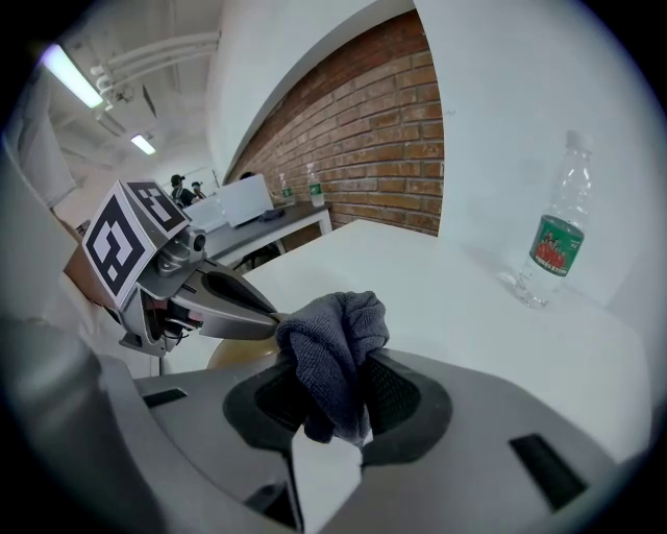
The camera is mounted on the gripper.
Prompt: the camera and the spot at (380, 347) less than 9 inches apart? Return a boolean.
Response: true

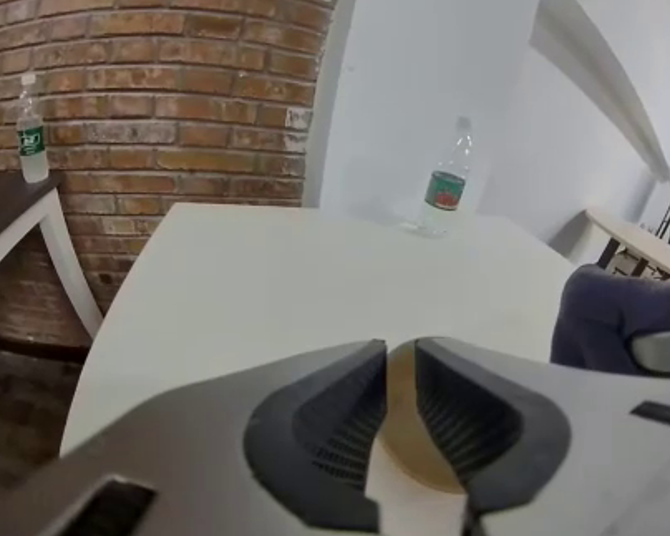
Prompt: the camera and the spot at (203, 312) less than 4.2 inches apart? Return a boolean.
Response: false

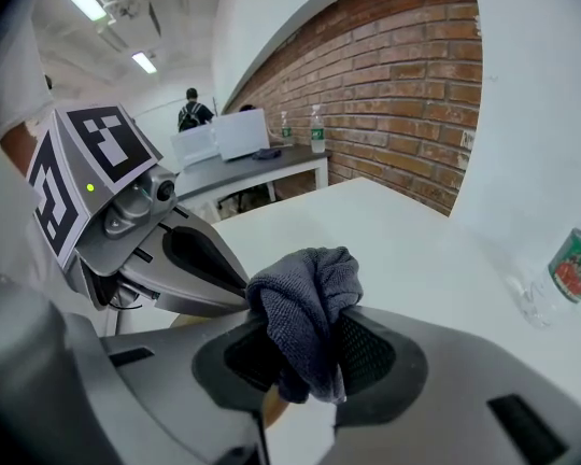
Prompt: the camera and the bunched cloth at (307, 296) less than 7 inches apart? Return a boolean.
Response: true

